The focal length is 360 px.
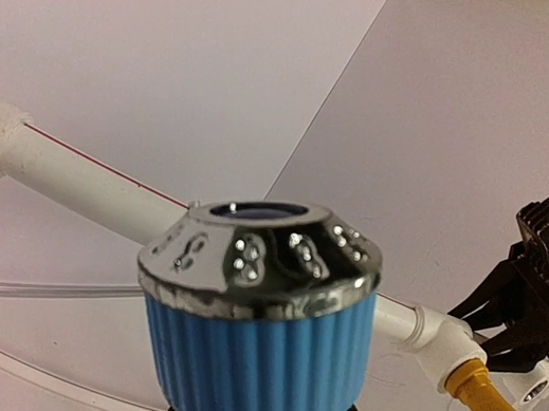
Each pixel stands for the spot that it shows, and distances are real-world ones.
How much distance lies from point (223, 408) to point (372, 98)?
31.94 inches

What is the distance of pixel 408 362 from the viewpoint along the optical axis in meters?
0.663

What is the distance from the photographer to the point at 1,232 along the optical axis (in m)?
0.458

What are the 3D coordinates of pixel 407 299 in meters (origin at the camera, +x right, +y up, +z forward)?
(0.270, -0.193, 0.683)

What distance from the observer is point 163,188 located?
657mm

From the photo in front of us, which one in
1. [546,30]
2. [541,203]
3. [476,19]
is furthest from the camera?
[476,19]

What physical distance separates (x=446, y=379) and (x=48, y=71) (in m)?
0.542

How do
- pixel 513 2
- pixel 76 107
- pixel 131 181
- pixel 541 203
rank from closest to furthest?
pixel 131 181 < pixel 541 203 < pixel 76 107 < pixel 513 2

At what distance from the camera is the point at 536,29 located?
1.874ft

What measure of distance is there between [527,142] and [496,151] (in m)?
0.069

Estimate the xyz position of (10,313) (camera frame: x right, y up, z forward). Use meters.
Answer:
(-0.416, -0.178, 0.448)

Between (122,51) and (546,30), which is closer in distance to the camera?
(122,51)

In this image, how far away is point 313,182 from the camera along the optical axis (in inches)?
32.92

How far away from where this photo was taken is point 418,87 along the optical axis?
2.366 feet

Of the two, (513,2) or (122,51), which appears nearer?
(122,51)

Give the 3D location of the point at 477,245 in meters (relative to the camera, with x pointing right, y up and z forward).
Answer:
(0.393, -0.082, 0.621)

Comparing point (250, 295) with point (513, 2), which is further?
point (513, 2)

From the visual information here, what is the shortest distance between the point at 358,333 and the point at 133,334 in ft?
2.103

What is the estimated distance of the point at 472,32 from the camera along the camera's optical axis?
2.153 ft

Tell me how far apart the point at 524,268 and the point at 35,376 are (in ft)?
1.872

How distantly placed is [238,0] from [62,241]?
51.5 centimetres

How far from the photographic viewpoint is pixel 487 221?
617mm

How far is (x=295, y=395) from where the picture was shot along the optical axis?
0.055 m
